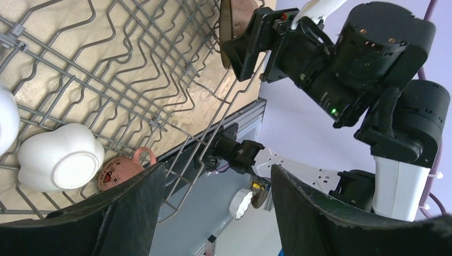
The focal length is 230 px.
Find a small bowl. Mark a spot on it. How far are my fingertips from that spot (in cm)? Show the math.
Where the fingertips would meet: at (217, 167), depth ≈ 14.8 cm
Small bowl: at (62, 154), depth ≈ 27.3 cm
Forward = object depth − fingertip depth = 27.3 − 14.8 = 12.5 cm
Right of the fingertips ≈ -19.3 cm
Down from the fingertips ≈ 0.6 cm
Straight-line distance = √(forward² + right² + down²) = √(12.5² + (-19.3)² + 0.6²) = 23.0 cm
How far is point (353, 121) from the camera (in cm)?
26.6
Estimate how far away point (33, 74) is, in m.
0.251
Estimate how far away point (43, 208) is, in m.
0.325
